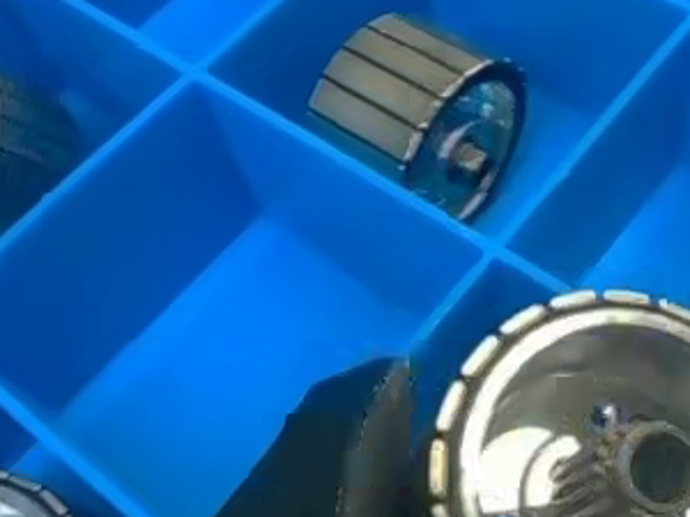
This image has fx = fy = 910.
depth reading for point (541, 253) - 13 cm
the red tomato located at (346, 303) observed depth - not in frame
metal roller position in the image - (615, 485)
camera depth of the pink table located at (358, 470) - not in the image
